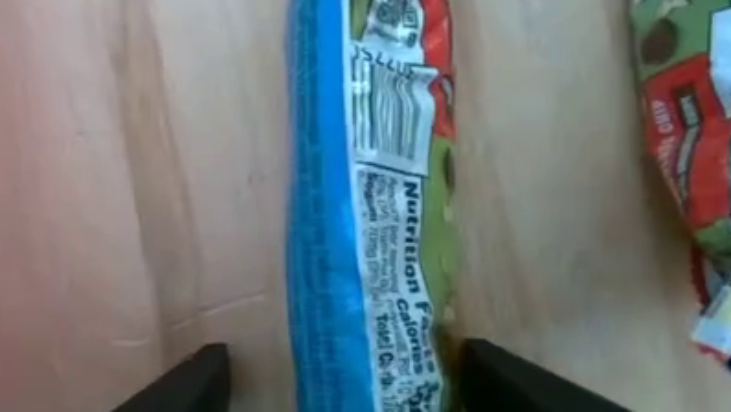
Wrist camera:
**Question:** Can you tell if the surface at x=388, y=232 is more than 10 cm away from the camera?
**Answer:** no

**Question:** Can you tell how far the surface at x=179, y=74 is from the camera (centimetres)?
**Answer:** 10.9

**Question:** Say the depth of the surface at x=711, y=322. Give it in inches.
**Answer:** 3.9

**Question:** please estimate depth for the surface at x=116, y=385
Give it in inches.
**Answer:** 4.0

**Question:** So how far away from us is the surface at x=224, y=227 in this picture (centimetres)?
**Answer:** 10.7

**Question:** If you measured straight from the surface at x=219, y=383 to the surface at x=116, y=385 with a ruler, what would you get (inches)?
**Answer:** 1.0

